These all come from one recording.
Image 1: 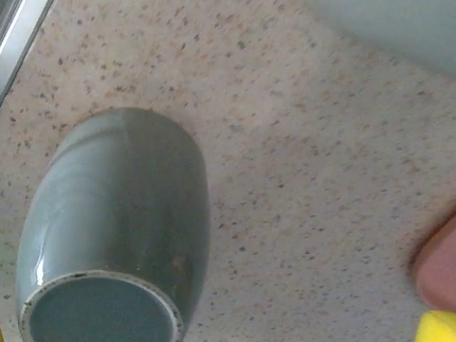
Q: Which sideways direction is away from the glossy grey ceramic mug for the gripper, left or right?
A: right
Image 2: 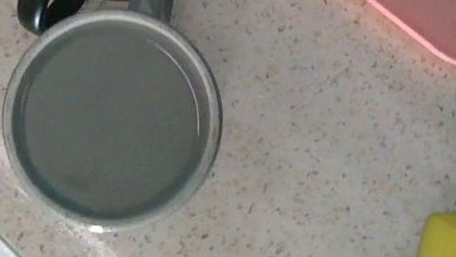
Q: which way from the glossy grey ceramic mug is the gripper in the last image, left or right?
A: right
